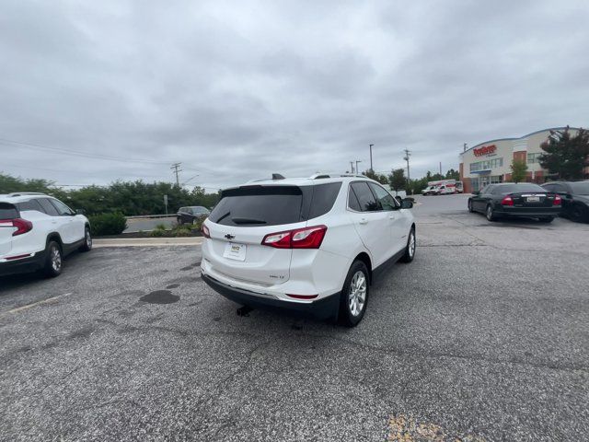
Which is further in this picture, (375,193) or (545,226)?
(545,226)

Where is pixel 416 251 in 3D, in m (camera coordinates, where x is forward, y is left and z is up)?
(6.75, -2.91, -0.73)

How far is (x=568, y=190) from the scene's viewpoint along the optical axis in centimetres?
1045

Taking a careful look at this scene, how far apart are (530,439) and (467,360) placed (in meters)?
0.80

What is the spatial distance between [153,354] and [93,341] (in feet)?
2.90

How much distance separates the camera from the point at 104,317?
12.4 ft

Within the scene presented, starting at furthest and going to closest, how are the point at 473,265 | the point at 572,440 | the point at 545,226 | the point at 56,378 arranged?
the point at 545,226 → the point at 473,265 → the point at 56,378 → the point at 572,440

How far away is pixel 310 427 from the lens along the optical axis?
1.94m

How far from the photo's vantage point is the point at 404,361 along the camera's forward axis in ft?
8.48

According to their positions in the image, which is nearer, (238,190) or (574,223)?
(238,190)

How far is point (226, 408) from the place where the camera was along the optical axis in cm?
212

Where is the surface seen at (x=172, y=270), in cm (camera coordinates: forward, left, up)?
(599, 258, -104)

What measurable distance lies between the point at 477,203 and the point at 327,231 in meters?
12.6

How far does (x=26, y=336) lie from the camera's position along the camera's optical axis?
3.33m

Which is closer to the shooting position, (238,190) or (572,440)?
(572,440)

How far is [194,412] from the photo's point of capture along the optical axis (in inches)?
82.7

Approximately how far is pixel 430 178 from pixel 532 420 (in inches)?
3342

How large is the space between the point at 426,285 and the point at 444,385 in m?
2.39

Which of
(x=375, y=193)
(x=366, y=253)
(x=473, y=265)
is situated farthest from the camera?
(x=473, y=265)

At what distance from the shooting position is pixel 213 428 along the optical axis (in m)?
1.95

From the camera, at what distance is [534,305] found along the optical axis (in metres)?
3.64

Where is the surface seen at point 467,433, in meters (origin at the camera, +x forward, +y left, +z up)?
(1.84, -1.12, -1.38)

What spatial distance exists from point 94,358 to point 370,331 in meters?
2.86
